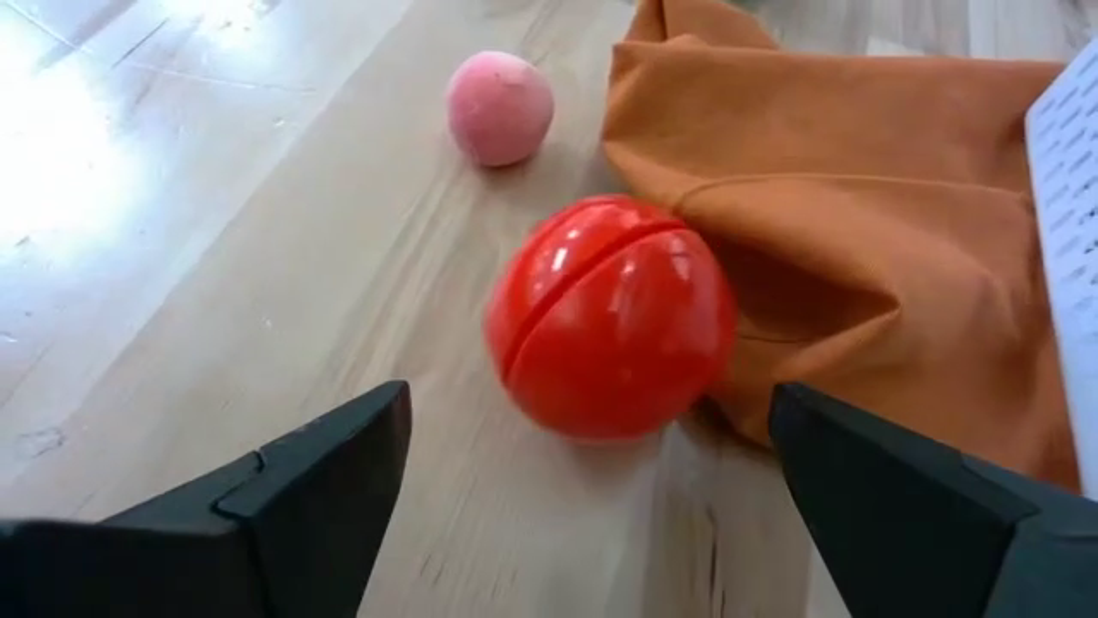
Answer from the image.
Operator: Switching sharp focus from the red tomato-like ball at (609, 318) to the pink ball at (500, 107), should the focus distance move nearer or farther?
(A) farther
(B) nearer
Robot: A
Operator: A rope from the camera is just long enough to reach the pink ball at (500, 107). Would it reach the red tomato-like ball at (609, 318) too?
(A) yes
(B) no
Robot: A
